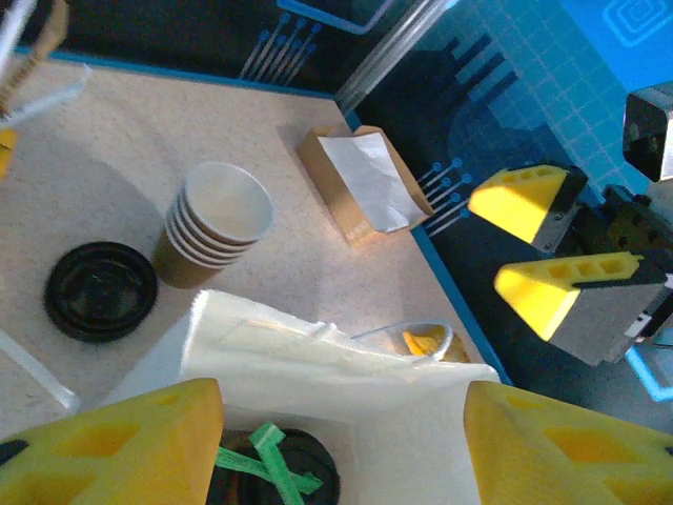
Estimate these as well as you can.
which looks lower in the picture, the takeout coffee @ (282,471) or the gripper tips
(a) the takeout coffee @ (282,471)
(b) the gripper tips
a
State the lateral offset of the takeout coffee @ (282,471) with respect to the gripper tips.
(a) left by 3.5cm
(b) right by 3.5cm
a
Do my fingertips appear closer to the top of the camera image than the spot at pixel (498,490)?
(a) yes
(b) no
a
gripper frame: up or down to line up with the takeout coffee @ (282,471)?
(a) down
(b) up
a
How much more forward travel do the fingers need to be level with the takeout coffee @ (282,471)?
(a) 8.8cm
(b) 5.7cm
a
